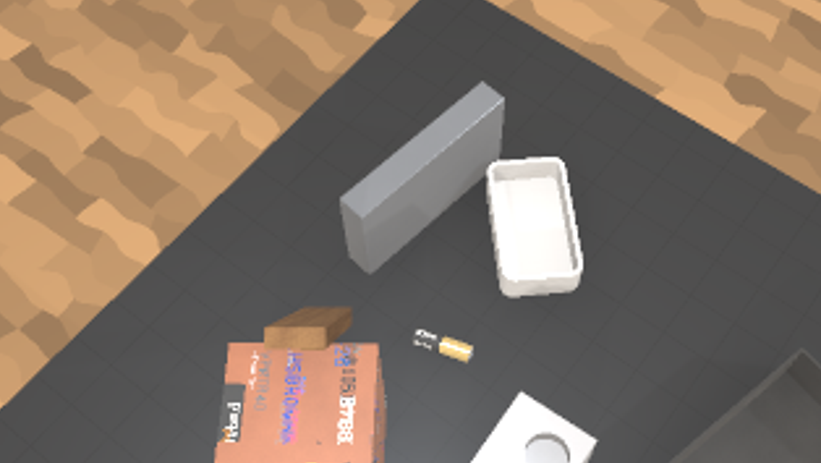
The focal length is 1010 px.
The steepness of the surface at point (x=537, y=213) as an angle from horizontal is 0°.
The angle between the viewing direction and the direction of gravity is 30°.
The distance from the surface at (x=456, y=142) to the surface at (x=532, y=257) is 0.127 m.
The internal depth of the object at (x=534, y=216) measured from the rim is 0.027 m.
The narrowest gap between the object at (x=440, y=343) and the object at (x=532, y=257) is 0.059 m.
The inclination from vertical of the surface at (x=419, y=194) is 0°.
